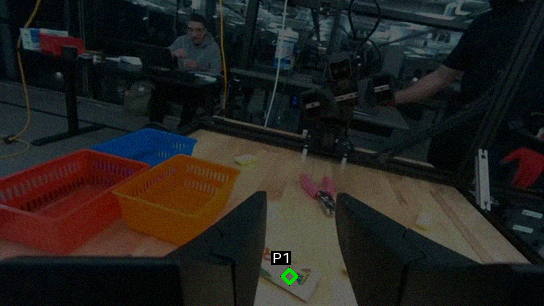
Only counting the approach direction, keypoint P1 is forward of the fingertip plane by 16.4 cm.
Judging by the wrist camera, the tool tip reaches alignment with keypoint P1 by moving down.
